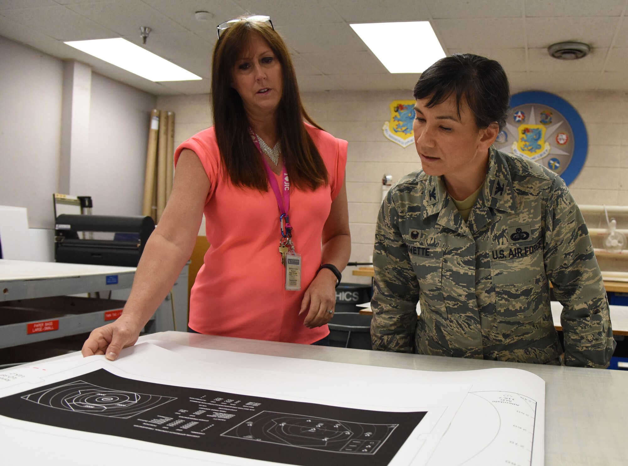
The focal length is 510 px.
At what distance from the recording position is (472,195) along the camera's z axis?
1.14 meters

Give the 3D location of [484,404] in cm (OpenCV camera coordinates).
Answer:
(22, 22, 66)

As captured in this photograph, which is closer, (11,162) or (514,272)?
(514,272)

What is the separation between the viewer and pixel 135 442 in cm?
56

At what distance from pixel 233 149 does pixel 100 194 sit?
5098mm

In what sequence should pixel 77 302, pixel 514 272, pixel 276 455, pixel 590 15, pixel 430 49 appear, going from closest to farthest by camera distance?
pixel 276 455 < pixel 514 272 < pixel 77 302 < pixel 590 15 < pixel 430 49

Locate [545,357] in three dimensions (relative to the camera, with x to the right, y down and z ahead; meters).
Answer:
(0.50, 0.27, 1.12)

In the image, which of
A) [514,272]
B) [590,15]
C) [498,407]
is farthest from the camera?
[590,15]

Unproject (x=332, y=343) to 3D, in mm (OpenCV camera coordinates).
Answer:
(82, 492, 2283)

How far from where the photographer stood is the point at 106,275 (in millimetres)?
2594

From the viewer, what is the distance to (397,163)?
5891 mm

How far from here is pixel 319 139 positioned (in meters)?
1.33

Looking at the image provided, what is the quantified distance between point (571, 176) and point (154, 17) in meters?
4.30

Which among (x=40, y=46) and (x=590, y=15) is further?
(x=40, y=46)

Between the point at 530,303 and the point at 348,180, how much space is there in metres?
4.93

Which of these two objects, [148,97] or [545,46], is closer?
[545,46]

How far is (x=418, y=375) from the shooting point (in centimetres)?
83

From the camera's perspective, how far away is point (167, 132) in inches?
256

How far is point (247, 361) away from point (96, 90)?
5582 millimetres

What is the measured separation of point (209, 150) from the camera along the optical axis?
1.14 metres

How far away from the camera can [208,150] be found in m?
1.14

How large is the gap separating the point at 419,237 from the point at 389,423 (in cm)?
60

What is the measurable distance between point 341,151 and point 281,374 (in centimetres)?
71
